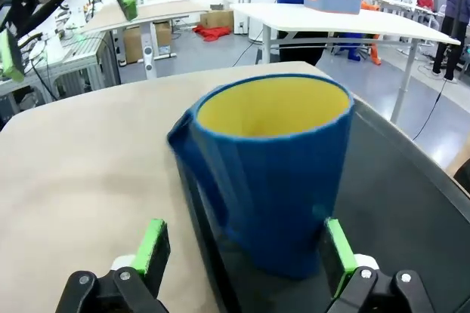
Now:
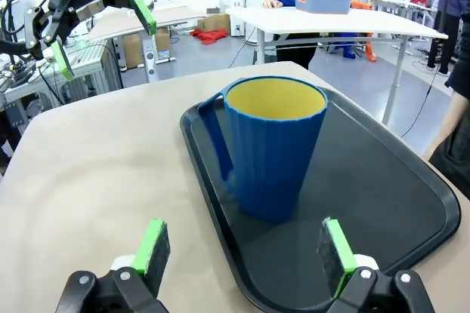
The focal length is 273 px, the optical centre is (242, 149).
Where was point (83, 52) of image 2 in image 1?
[79, 45]
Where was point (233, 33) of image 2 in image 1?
[236, 30]
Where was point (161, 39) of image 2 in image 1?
[162, 34]
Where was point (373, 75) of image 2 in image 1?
[378, 79]
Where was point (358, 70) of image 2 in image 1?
[364, 73]
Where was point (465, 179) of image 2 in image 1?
out of view
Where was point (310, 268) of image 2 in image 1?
out of view
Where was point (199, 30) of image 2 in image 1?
[201, 26]
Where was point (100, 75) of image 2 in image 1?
[95, 69]
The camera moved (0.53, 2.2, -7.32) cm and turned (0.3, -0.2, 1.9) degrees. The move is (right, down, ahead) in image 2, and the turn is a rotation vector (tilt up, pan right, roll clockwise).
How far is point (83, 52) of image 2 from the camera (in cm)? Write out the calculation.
Match in image 1: (79, 45)
Lens distortion: too large to triangulate
Estimated depth ≈ 136.2 cm
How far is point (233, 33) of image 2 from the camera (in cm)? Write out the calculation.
Match in image 1: (236, 30)
Lens distortion: too large to triangulate
Estimated depth ≈ 397.1 cm
